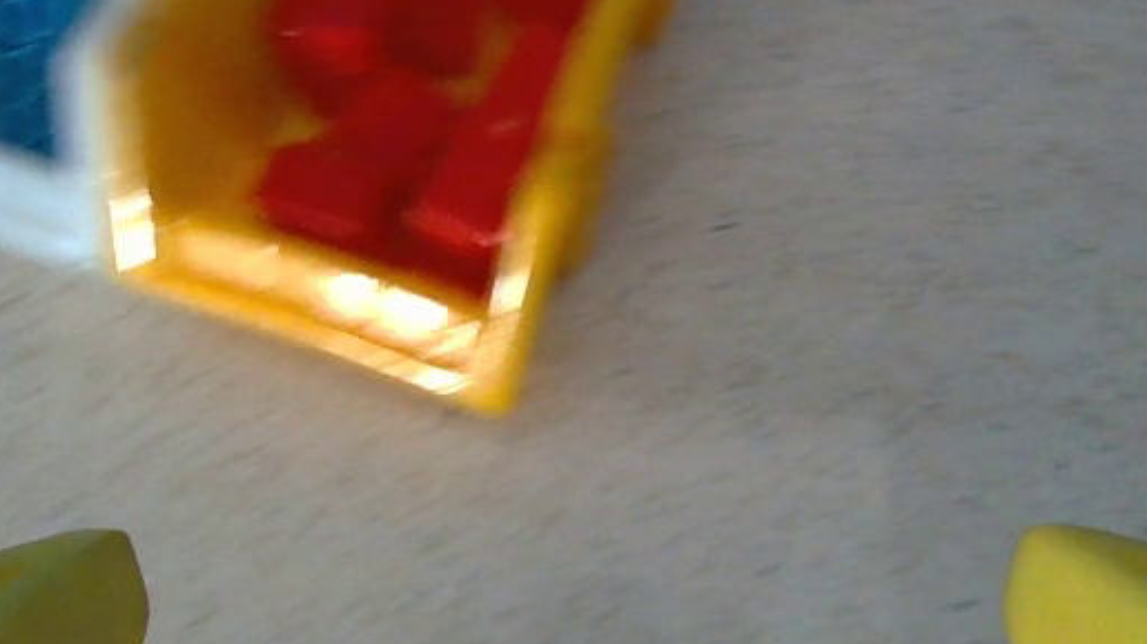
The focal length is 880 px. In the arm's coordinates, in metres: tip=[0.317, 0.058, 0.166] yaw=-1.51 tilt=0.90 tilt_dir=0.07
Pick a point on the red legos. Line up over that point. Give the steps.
Red legos: pixel (424, 96)
Spot straight below the gripper: (581, 623)
Error right in the image ≈ -0.043 m
Error up in the image ≈ 0.140 m
Image right, in the arm's axes = (cos(yaw), sin(yaw)) = (cos(-1.51), sin(-1.51)) = (0.061, -0.998)
Image up, in the arm's axes = (-sin(yaw), cos(yaw)) = (0.998, 0.061)
Move = error right · image right + error up · image up = -0.043 · (0.061, -0.998) + 0.140 · (0.998, 0.061) = (0.137, 0.051) m
Target = tip + move = (0.317, 0.058) + (0.137, 0.051) = (0.454, 0.109) m
Distance to move = √(0.137² + 0.051²) = 0.146 m
Lined up already (within 0.02 m)? 0.146 ≥ 0.02, so no
